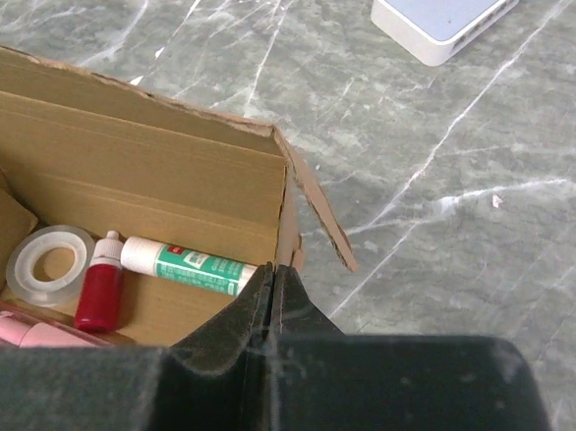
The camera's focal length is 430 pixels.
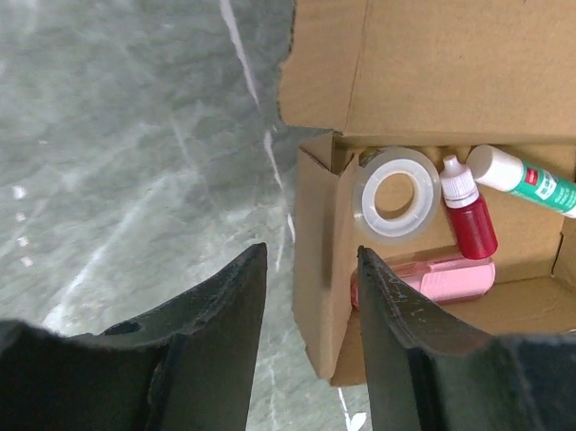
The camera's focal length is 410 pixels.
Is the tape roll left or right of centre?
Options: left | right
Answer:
right
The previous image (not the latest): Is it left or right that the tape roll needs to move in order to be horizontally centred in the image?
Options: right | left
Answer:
right
